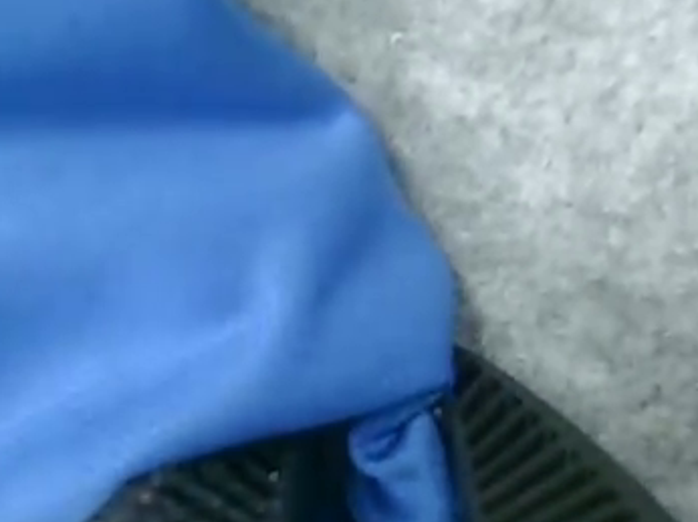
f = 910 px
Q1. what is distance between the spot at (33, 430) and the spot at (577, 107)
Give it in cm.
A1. 7.1 centimeters

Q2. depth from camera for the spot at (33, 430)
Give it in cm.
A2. 10.4 centimeters

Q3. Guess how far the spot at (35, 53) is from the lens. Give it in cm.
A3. 9.3 centimeters

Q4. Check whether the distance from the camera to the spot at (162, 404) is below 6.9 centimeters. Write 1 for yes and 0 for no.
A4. 0

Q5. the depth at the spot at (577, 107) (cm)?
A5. 10.5 centimeters

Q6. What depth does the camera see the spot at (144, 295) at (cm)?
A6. 10.1 centimeters

